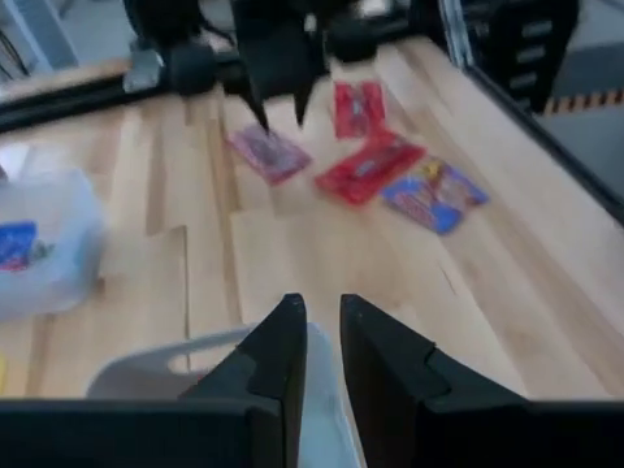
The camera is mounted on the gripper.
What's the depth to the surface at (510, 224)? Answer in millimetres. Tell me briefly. The estimated depth of the surface at (510, 224) from the camera is 371 mm.
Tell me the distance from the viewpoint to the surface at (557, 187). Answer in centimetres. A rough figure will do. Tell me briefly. Along the camera's viewing axis, the surface at (557, 187) is 39 cm out.
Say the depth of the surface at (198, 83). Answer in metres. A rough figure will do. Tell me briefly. The range from the camera to the surface at (198, 83) is 0.37 m.
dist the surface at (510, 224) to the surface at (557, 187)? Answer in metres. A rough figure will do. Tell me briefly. Between the surface at (510, 224) and the surface at (557, 187), the distance is 0.07 m.
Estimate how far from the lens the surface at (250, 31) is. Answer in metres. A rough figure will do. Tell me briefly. Seen from the camera, the surface at (250, 31) lies at a depth of 0.33 m.
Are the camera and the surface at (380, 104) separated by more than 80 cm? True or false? False.
